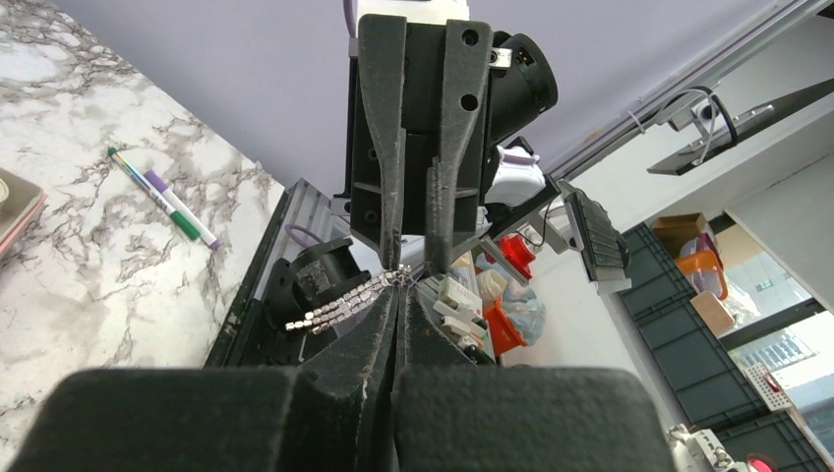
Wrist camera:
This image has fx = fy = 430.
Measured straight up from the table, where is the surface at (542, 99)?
42.1 cm

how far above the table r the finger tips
34.5 cm

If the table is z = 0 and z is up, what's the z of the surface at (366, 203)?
33.0 cm

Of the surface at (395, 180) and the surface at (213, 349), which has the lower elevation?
the surface at (213, 349)

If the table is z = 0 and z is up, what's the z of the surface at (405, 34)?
39.0 cm

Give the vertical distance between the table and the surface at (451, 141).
38.4 cm

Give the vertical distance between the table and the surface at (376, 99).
36.8 cm

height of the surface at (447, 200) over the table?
37.6 cm

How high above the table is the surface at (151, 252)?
0.0 cm

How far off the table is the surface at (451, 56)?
40.0 cm

